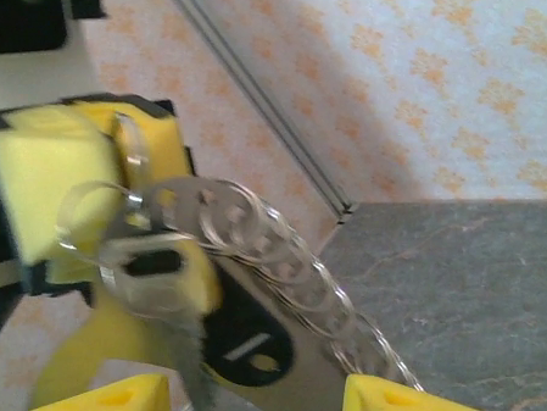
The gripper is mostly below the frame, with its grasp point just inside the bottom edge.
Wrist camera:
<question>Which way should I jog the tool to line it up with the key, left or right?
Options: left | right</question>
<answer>left</answer>
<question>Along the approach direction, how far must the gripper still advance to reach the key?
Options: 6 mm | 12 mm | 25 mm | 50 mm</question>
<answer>25 mm</answer>
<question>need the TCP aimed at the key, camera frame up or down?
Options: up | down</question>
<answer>up</answer>
